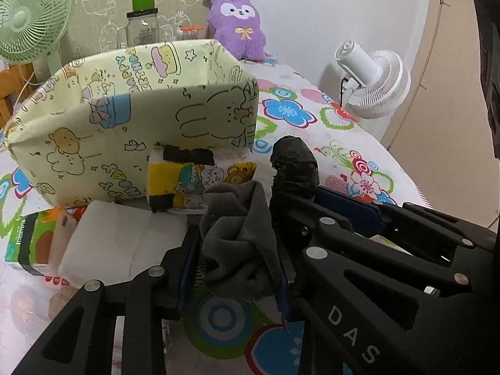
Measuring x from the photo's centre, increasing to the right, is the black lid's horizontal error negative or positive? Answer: negative
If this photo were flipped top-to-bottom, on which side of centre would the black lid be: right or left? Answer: left
